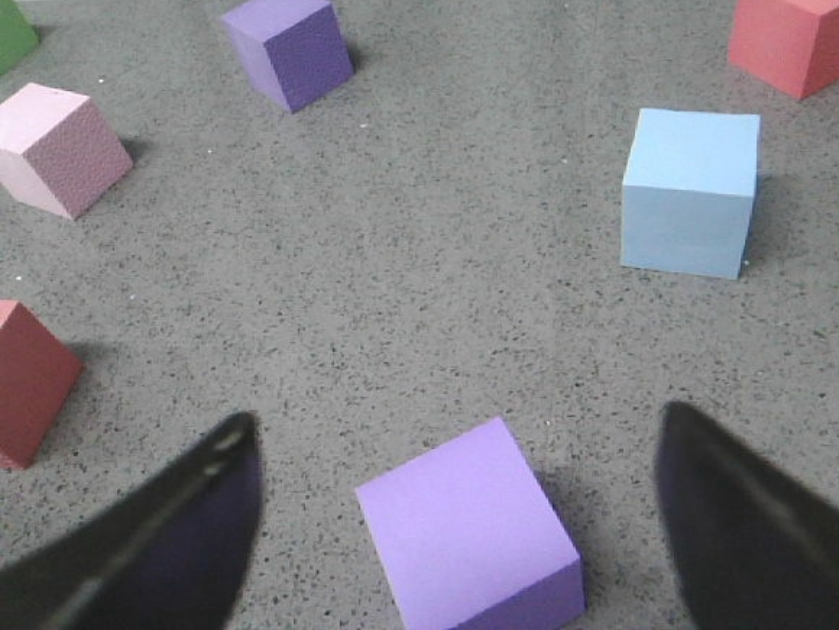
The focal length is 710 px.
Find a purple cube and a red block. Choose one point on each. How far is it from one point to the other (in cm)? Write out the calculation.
Purple cube: pixel (478, 551), depth ≈ 24.1 cm
Red block: pixel (807, 10), depth ≈ 41.5 cm
Gap across the image ≈ 31.1 cm
Depth gap = 41.5 - 24.1 = 17.4 cm
Total distance = √(gap across the image² + depth gap²) = √(31.1² + 17.4²) = 35.6 cm
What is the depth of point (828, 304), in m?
0.352
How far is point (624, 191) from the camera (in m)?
0.347
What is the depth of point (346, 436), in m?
0.344
